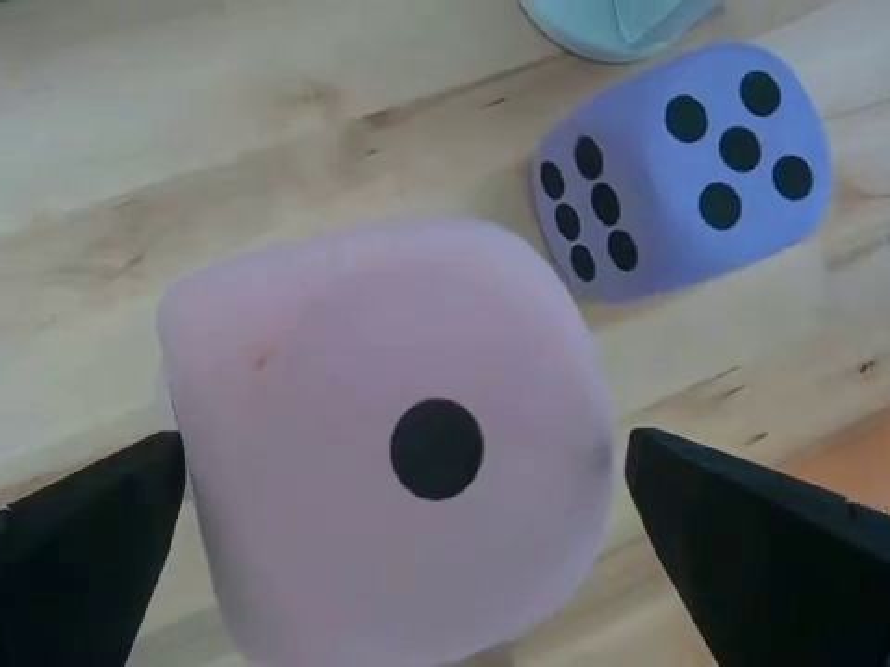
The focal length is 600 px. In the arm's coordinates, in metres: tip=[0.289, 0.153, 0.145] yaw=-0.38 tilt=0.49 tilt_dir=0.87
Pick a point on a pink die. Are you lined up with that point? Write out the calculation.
Pink die: at (386, 386)
Going straight down, the gripper lands at: (415, 444)
Offset right in the picture ~ -0.005 m
Offset up in the picture ~ 0.011 m
Picture right, in the arm's axes = (cos(yaw), sin(yaw)) = (cos(-0.38), sin(-0.38)) = (0.929, -0.371)
Picture up, in the arm's axes = (-sin(yaw), cos(yaw)) = (0.371, 0.929)
Move = offset right * picture right + offset up * picture up = -0.005 * (0.929, -0.371) + 0.011 * (0.371, 0.929) = (-0.001, 0.012) m
Goal = tip + move = (0.289, 0.153) + (-0.001, 0.012) = (0.288, 0.165) m
Distance to move = sqrt((-0.001)**2 + 0.012**2) = 0.012 m
Lined up (within 0.02 m)? 0.012 < 0.02, so yes
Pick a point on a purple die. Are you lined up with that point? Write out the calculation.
Purple die: at (683, 167)
Going straight down, the gripper lands at: (415, 444)
Offset right in the picture ~ 0.115 m
Offset up in the picture ~ 0.089 m
Picture right, in the arm's axes = (cos(yaw), sin(yaw)) = (cos(-0.38), sin(-0.38)) = (0.929, -0.371)
Picture up, in the arm's axes = (-sin(yaw), cos(yaw)) = (0.371, 0.929)
Move = offset right * picture right + offset up * picture up = 0.115 * (0.929, -0.371) + 0.089 * (0.371, 0.929) = (0.140, 0.040) m
Goal = tip + move = (0.289, 0.153) + (0.140, 0.040) = (0.429, 0.193) m
Distance to move = sqrt(0.140**2 + 0.040**2) = 0.146 m
Lined up (within 0.02 m)? 0.146 >= 0.02, so no
